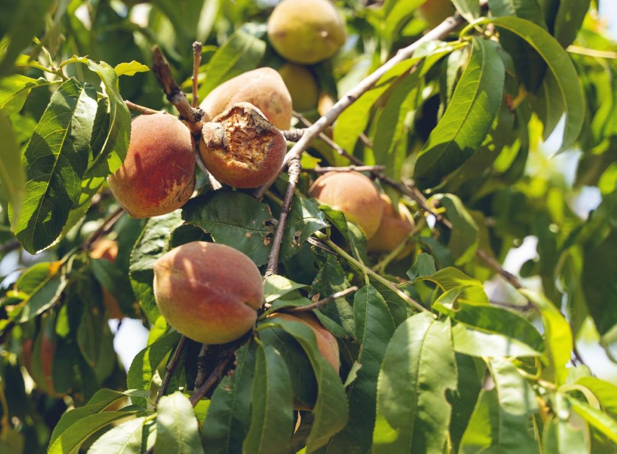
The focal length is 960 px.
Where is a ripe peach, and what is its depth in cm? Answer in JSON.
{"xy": [208, 291], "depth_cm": 49.1}
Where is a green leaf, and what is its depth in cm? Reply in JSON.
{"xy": [56, 164], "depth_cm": 54.6}
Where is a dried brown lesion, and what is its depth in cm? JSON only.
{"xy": [240, 135], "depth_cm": 55.9}
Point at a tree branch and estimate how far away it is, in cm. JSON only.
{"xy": [360, 91], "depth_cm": 68.9}
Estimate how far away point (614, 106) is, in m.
0.820
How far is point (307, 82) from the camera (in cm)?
84.2
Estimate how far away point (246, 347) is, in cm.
49.9
